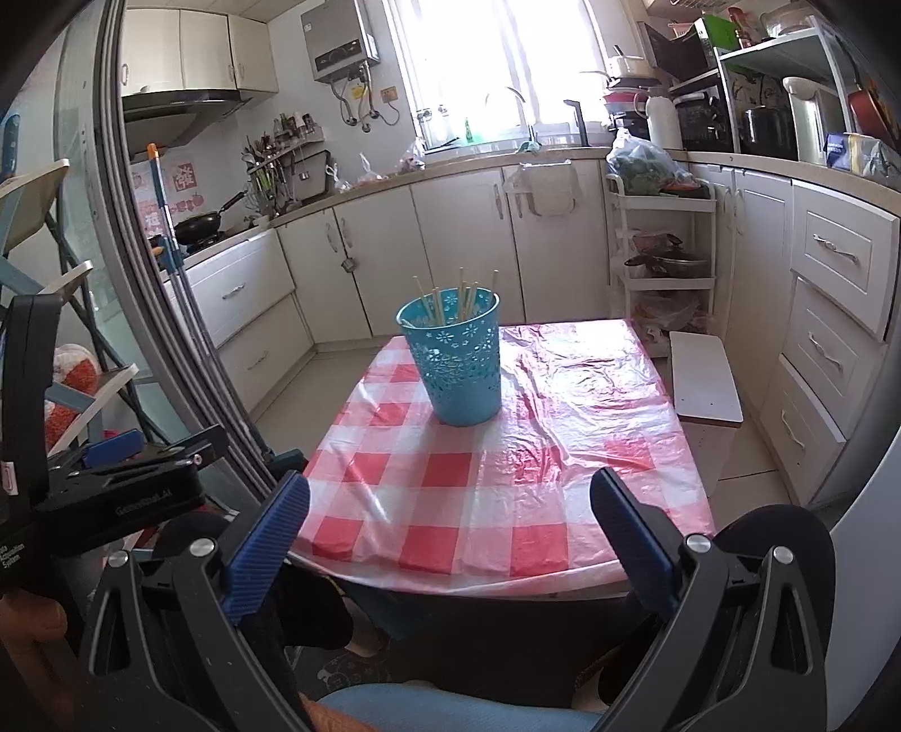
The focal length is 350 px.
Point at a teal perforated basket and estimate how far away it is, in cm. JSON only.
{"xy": [458, 357], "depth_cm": 40.8}
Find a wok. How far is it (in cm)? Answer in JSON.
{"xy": [198, 227], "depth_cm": 120.0}
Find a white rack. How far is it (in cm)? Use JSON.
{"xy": [620, 204], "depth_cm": 88.3}
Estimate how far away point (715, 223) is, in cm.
82.1
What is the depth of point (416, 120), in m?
1.478
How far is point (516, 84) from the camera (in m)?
1.301
